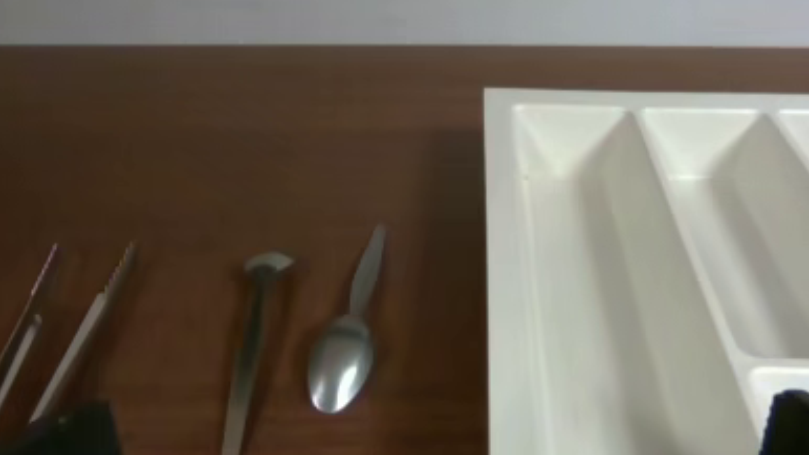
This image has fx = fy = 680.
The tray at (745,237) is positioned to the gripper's right.
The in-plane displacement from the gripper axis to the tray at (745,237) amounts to 17.4 centimeters to the right and 12.7 centimeters down.
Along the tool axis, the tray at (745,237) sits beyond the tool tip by 27.3 centimeters.
